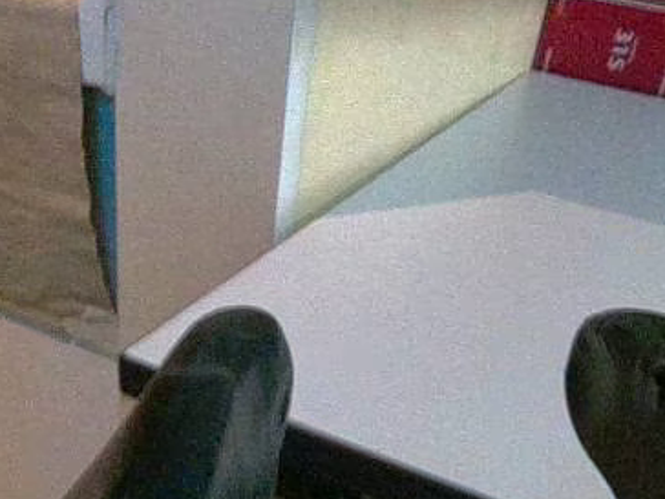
Question: The spot at 83,494 vs the spot at 114,220, which is nearer the lens?
Answer: The spot at 83,494

Question: The spot at 386,192 vs the spot at 622,335, which is nearer the lens?
Answer: The spot at 622,335

Question: The spot at 0,141 vs the spot at 355,287, which is nearer the lens?
Answer: The spot at 355,287

Question: Camera distance of the spot at 190,467?
Answer: 6 cm

Question: In three-dimensional space, how far apart are the spot at 0,141 and the spot at 386,192?
Answer: 20 cm

